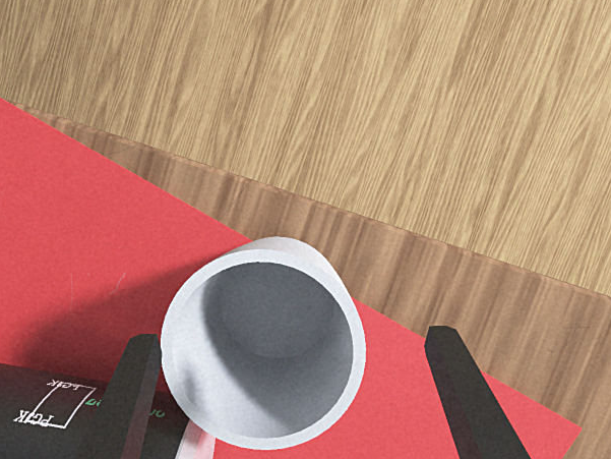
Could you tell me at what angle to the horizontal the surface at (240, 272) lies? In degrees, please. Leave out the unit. 0
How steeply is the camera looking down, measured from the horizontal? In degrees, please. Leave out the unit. 85
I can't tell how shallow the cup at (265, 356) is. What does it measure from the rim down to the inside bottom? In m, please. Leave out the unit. 0.058
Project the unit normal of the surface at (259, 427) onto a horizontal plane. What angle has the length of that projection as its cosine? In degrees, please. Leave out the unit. 1
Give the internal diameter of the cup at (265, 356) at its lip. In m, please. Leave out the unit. 0.054
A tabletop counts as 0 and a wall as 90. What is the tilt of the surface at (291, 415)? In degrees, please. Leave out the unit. 89
